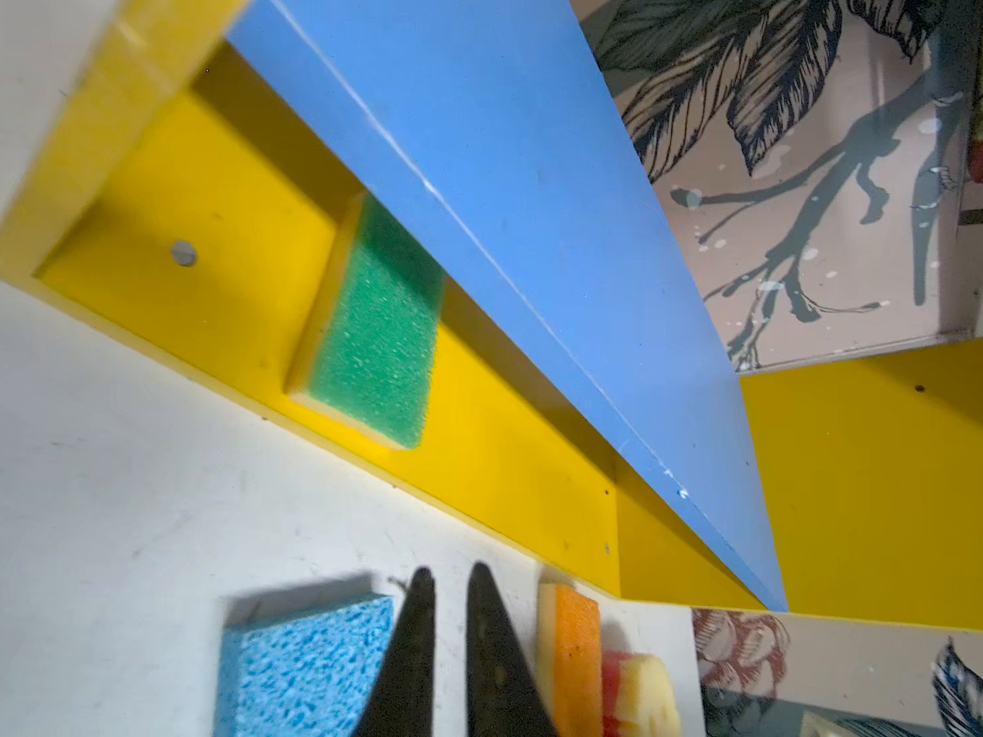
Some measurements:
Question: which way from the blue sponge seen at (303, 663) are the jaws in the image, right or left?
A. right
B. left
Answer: A

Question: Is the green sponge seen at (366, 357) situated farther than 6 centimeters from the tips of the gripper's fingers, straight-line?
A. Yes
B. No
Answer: A

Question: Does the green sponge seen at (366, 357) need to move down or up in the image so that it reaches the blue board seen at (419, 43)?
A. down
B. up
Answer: B

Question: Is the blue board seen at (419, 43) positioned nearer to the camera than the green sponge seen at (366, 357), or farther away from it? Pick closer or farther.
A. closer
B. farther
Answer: A

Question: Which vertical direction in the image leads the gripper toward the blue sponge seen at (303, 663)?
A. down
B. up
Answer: A

